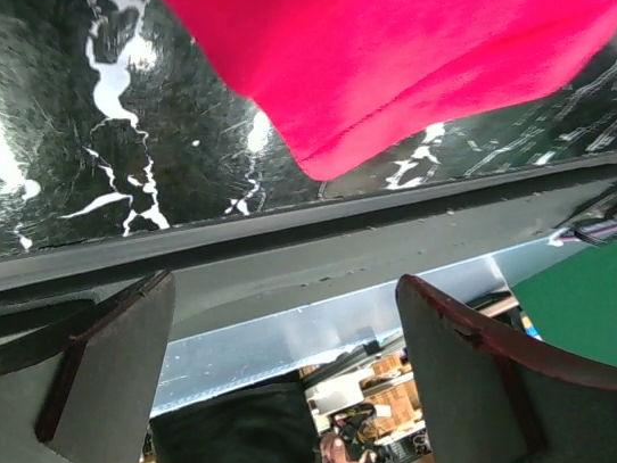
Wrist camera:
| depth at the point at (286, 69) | 113 millimeters |
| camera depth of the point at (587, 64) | 183 millimeters |
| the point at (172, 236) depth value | 184 millimeters |
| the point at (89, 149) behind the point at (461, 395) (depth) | 25 millimeters |
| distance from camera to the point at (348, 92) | 132 millimeters |
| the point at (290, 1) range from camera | 94 millimeters |
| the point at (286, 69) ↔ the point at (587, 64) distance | 141 millimeters |
